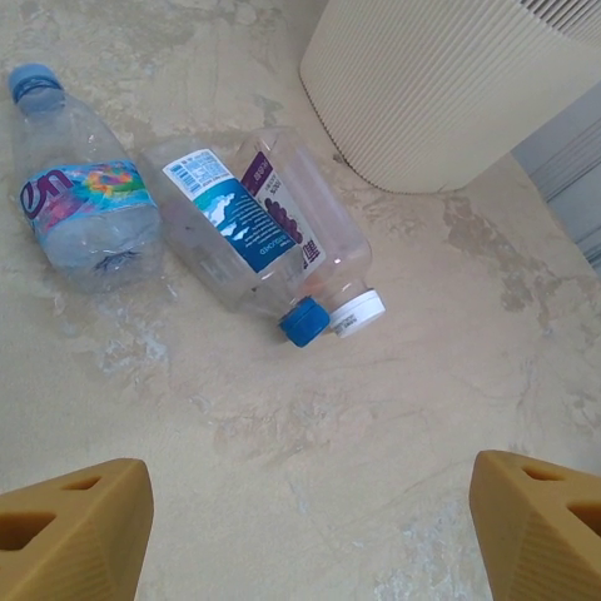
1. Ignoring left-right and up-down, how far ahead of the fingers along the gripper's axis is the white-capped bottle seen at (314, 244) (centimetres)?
around 24.4cm
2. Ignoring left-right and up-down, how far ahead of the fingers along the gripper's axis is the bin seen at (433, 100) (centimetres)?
around 35.8cm
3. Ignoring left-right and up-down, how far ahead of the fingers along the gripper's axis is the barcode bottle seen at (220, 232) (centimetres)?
around 22.1cm
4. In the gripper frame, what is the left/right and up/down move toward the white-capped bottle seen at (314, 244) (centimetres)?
right 0.5cm, then down 4.1cm
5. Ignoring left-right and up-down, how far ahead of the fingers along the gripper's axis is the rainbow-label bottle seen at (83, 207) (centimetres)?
around 19.2cm
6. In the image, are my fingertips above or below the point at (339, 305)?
below
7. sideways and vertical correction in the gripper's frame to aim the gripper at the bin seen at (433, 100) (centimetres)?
right 10.3cm, then up 4.2cm
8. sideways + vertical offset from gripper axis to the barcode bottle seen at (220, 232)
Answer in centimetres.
left 5.3cm, then down 2.5cm
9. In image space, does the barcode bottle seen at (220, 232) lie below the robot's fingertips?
no
